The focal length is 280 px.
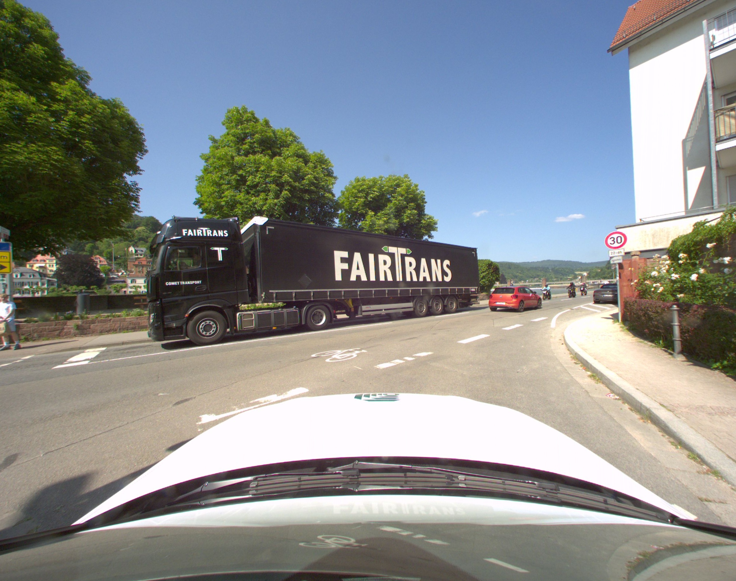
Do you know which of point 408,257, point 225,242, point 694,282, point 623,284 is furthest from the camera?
point 408,257

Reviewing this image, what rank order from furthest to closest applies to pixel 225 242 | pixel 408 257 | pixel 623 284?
pixel 408 257 > pixel 623 284 > pixel 225 242

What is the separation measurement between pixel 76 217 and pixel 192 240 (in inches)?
379

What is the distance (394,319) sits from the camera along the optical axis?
1358 centimetres

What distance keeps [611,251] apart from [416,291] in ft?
25.1

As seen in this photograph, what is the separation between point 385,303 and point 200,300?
9547mm

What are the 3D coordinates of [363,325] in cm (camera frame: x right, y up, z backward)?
(-39, -150, -1134)

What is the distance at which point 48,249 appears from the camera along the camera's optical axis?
15605 mm

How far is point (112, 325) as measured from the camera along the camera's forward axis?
11391 mm

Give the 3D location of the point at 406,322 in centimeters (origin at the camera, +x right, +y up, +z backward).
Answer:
(142, -144, -1175)

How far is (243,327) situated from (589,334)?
1011 centimetres

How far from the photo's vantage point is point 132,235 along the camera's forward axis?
14.9m

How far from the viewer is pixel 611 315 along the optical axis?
11.8 m

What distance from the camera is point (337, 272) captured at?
11222 mm

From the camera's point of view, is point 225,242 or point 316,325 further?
point 316,325

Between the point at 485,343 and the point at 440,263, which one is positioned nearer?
the point at 485,343

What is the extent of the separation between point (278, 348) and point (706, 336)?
815cm

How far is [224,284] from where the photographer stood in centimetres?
860

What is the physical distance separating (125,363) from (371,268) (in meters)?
8.66

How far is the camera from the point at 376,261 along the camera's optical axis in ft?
41.7

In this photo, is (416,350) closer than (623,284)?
Yes

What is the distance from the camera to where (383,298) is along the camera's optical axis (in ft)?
43.5

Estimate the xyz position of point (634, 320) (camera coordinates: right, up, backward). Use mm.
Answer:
(6434, -757, -6783)
